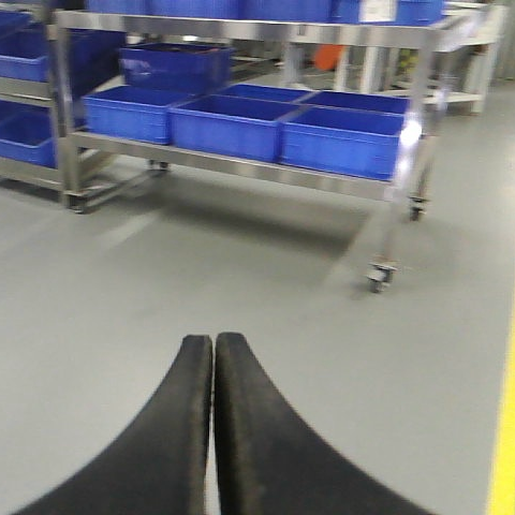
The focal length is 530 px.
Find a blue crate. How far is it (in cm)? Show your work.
Position in the image: (327, 140)
Edge pixels: (283, 130), (397, 148)
Span in pixels = sqrt((397 - 283)**2 + (148 - 130)**2) = 115 px
True span ~ 41.8 cm
Distance = focal length * true span / span in pixels = 530 * 41.8 / 115 = 192.6 cm
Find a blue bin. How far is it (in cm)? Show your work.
Position in the image: (187, 69)
Edge pixels: (122, 65), (230, 71)
Span in pixels = sqrt((230 - 122)**2 + (71 - 65)**2) = 108 px
True span ~ 54.0 cm
Distance = focal length * true span / span in pixels = 530 * 54.0 / 108 = 265.0 cm
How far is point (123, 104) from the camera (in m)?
2.112
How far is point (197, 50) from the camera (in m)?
2.576
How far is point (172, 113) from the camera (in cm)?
219.5
